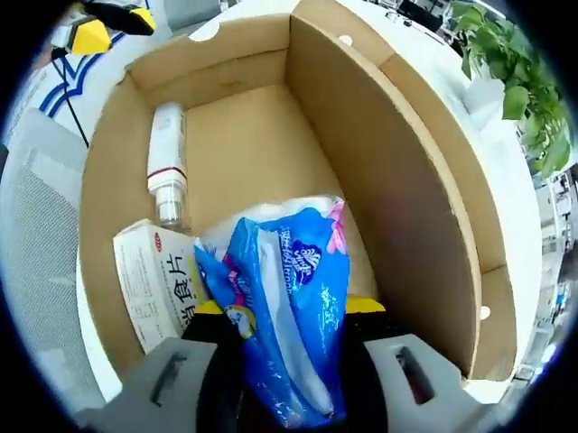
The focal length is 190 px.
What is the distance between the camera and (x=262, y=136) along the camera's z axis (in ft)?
0.506

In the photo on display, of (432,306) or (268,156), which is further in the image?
(268,156)

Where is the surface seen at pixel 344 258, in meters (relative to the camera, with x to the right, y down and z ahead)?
(0.026, 0.022, 0.087)

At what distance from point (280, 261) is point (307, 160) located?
0.099 m

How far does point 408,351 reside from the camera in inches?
1.78

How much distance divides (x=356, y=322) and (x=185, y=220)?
12.7 centimetres

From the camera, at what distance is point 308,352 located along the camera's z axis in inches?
2.47

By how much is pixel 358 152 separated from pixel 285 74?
128 millimetres

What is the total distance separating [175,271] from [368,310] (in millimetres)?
98

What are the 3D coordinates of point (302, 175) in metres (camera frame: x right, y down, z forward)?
(0.010, -0.029, 0.146)

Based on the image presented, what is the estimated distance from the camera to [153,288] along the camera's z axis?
64 millimetres

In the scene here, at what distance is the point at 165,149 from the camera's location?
0.118 m

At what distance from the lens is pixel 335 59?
0.086 meters

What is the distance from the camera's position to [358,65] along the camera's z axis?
0.073m

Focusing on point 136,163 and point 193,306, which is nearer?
point 193,306

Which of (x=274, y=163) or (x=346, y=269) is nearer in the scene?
(x=346, y=269)

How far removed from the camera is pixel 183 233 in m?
0.125
